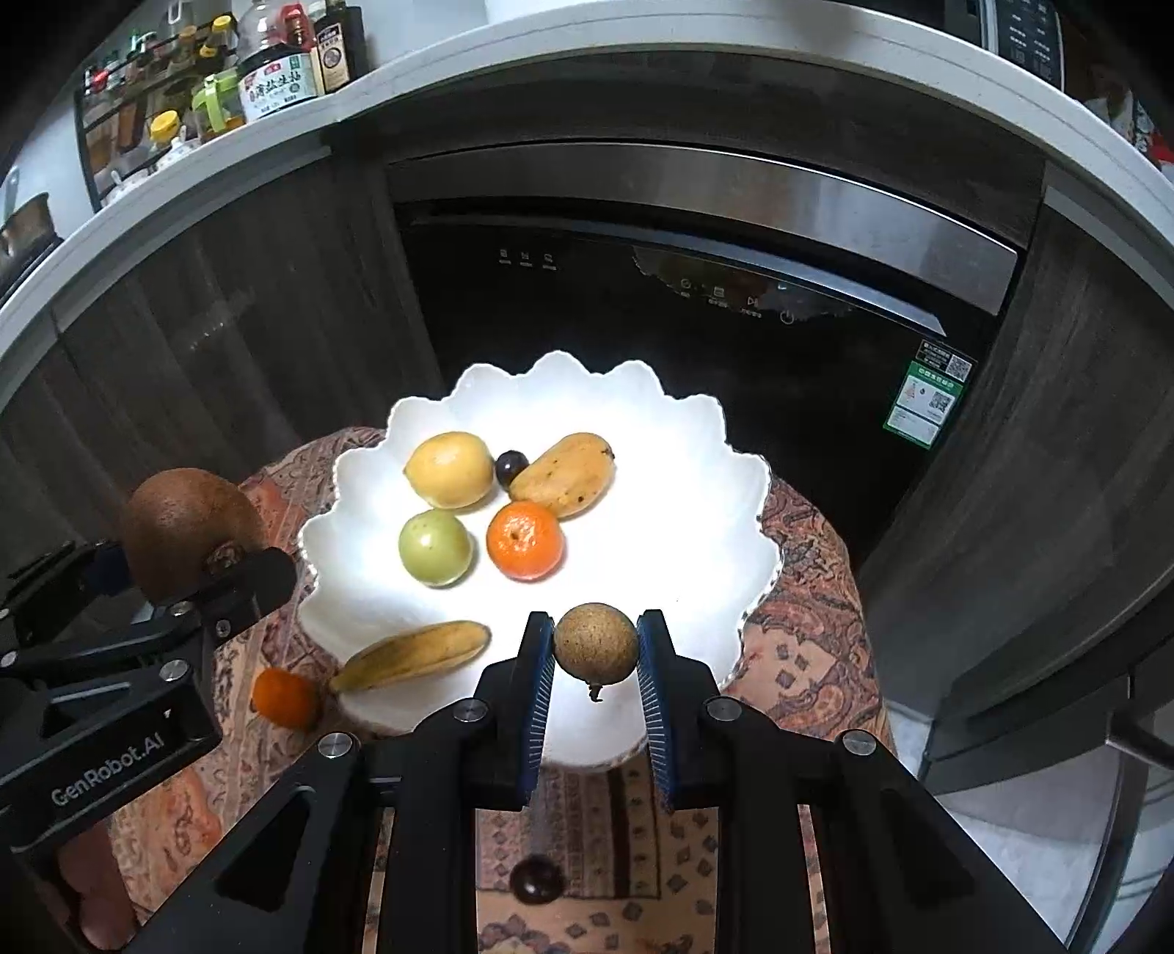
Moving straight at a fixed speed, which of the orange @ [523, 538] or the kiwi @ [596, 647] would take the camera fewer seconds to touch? the kiwi
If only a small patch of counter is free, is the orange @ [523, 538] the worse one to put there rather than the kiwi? yes
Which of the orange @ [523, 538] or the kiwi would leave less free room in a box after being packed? the orange
